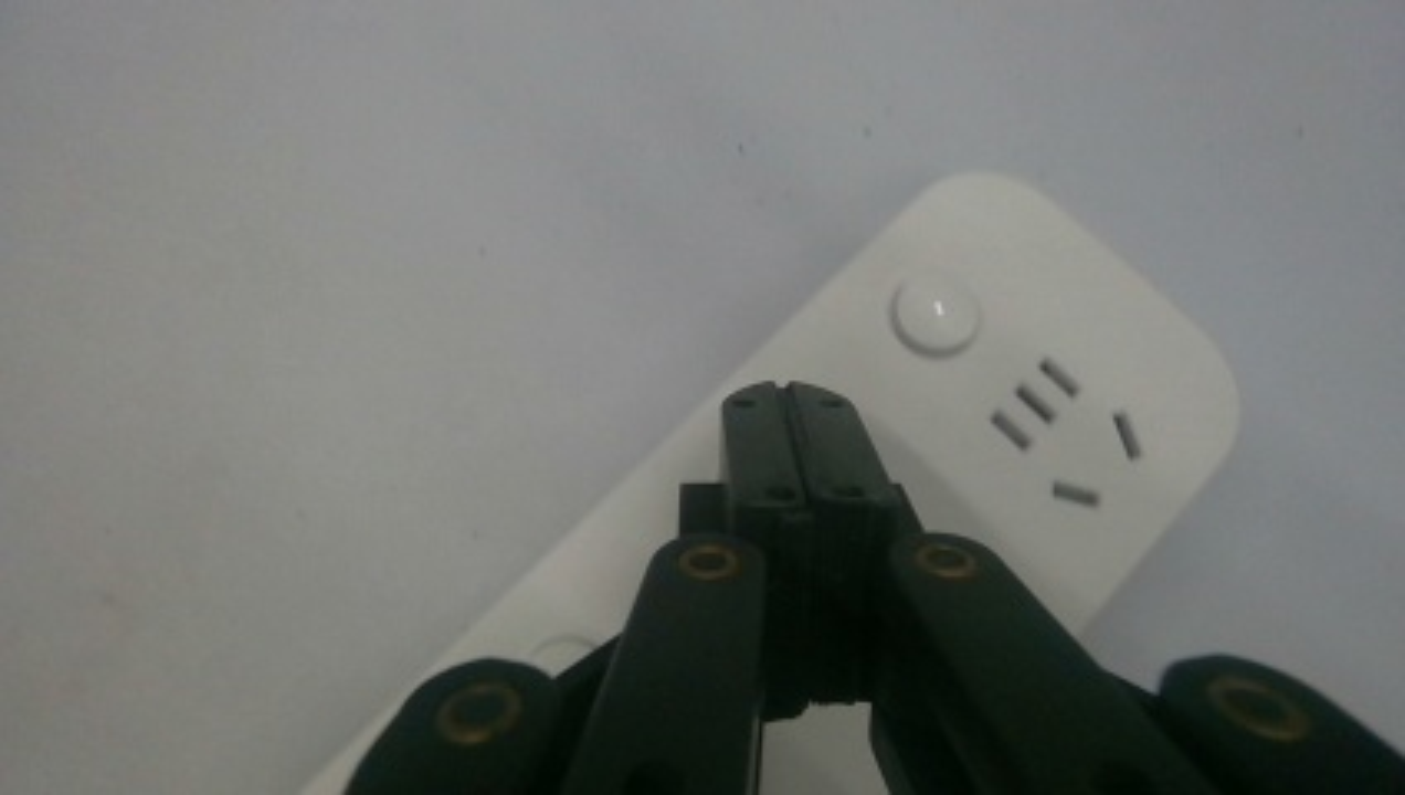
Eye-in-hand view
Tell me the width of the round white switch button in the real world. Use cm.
roughly 1.4cm
